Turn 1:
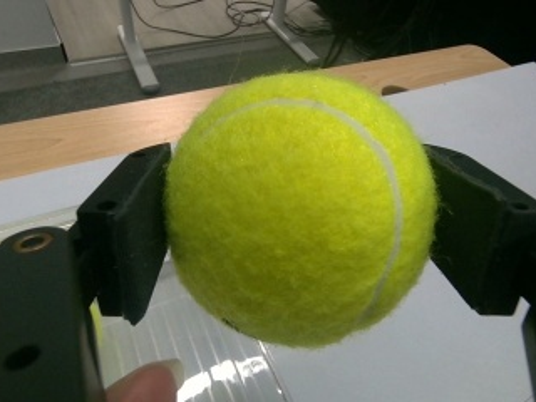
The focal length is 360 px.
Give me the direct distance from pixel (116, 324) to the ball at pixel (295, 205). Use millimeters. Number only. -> 196
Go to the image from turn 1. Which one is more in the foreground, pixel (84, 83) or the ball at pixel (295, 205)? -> ball at pixel (295, 205)
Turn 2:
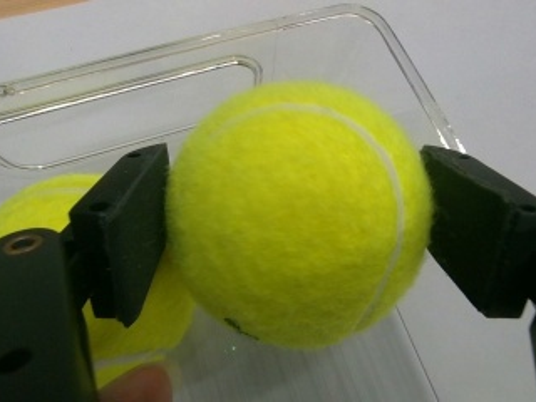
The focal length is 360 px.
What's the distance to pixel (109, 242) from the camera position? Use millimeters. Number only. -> 74
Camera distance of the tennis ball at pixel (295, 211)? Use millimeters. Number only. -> 76
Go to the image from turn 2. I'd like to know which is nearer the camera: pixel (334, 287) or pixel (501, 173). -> pixel (334, 287)
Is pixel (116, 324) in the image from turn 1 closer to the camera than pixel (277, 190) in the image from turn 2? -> nope
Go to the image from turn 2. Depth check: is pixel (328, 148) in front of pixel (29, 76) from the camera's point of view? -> yep
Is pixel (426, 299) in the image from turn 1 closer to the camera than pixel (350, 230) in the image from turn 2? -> nope
